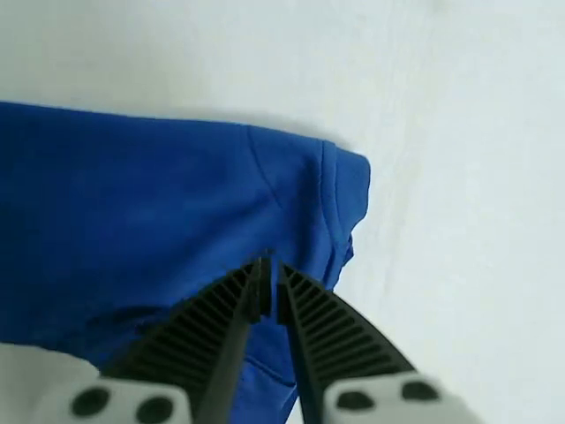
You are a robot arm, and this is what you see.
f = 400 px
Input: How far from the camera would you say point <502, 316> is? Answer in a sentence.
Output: I'd estimate 24.0 cm.
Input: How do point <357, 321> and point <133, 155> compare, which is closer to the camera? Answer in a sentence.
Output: Point <357, 321> is closest.
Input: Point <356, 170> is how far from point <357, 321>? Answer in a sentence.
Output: I get 12.2 cm.
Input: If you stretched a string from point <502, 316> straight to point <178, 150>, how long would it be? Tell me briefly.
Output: Around 20.9 cm.
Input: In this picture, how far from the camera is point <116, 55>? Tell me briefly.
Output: 19.7 cm or so.
